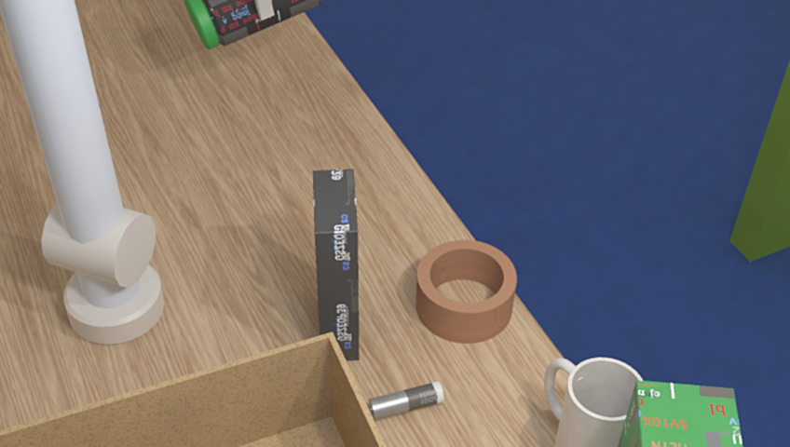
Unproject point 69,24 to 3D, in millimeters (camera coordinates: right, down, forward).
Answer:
(-259, -158, 855)

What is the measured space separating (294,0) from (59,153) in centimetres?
38.4

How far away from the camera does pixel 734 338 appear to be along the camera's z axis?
80.79 inches

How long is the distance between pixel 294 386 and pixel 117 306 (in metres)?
0.224

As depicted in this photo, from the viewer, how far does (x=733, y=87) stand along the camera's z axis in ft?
8.610

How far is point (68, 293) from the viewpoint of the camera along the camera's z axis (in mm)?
1088

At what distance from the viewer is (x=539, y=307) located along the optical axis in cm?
210.0

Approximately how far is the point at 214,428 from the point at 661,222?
1.512 metres

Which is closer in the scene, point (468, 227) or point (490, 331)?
point (490, 331)

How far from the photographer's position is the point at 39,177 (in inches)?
49.81

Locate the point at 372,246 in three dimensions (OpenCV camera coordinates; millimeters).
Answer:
(-25, 25, 1193)

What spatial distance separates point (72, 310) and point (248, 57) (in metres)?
0.499

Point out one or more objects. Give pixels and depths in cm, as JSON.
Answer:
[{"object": "mug", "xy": [597, 395], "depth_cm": 97.3}, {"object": "battery", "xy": [405, 400], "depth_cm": 102.0}]

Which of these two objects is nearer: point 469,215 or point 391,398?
point 391,398

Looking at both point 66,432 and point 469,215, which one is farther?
point 469,215

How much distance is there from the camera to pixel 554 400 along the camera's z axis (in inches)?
39.39

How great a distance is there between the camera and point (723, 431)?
792 millimetres

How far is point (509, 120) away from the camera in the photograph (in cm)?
251.6
